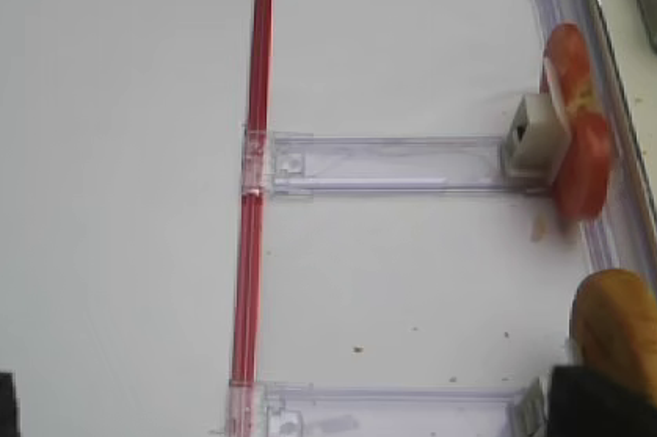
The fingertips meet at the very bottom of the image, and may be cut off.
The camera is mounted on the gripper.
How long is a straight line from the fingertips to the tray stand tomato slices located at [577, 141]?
25.3 centimeters

